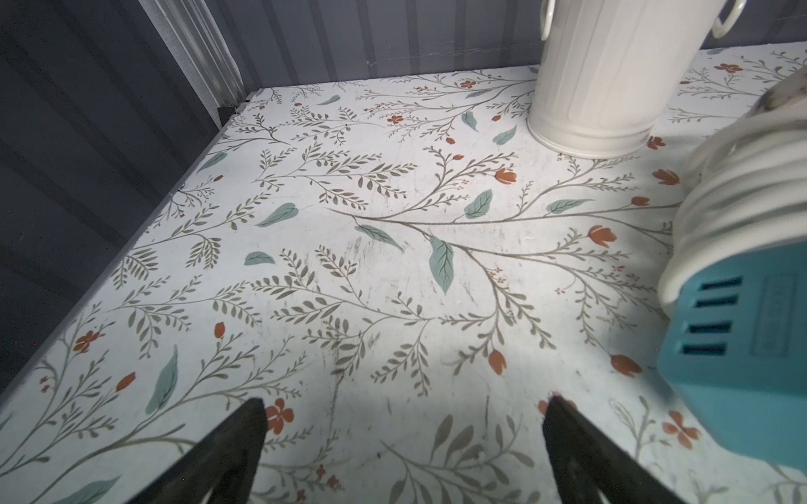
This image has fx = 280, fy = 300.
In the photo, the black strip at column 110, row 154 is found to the left of the gripper.
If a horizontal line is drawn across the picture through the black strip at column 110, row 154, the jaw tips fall below it.
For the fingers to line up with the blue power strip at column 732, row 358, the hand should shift 4 in right.
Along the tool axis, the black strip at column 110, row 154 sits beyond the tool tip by 9 in.
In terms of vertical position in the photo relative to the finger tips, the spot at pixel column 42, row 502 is further down.
